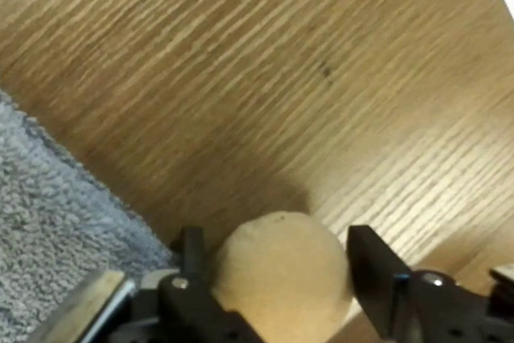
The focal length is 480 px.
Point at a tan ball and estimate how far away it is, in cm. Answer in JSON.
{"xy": [281, 269], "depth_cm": 14.8}
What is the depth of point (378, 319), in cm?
11.1
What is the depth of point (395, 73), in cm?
17.6
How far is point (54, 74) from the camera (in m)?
0.148
